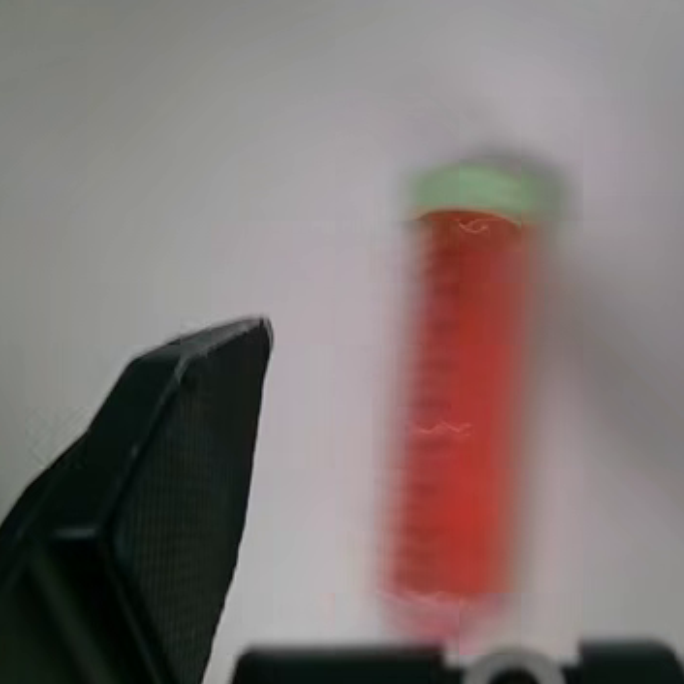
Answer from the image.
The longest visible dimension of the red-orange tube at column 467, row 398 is 10.9 centimetres.
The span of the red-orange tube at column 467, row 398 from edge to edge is 2.7 centimetres.
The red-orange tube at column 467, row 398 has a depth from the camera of 17.7 centimetres.
